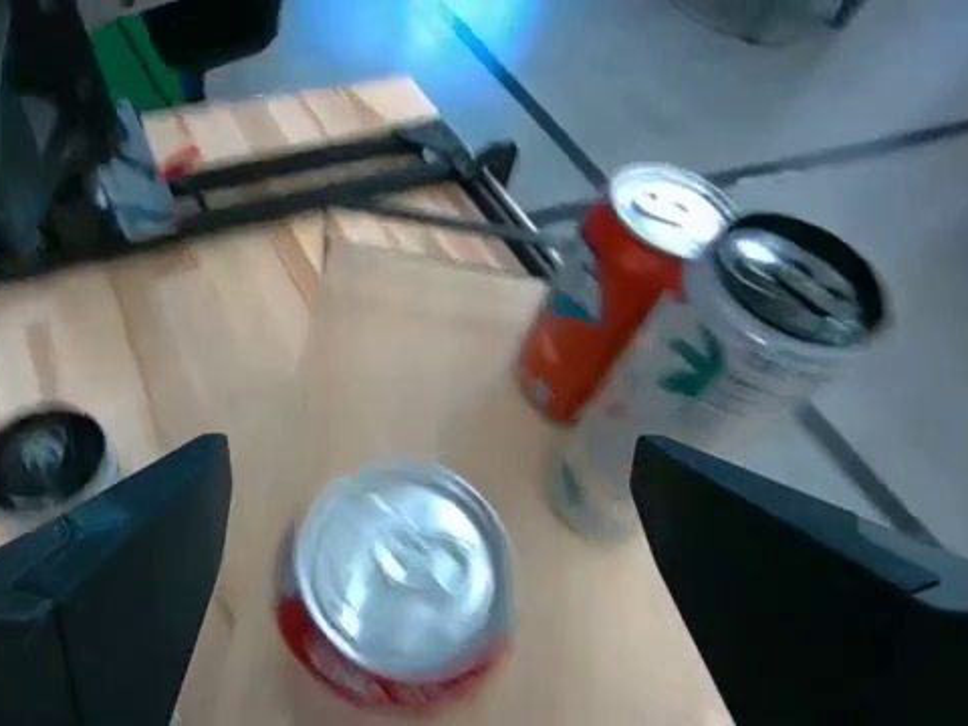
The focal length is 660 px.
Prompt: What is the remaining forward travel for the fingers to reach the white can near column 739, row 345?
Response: 8.4cm

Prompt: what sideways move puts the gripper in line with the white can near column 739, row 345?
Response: right 9.2cm

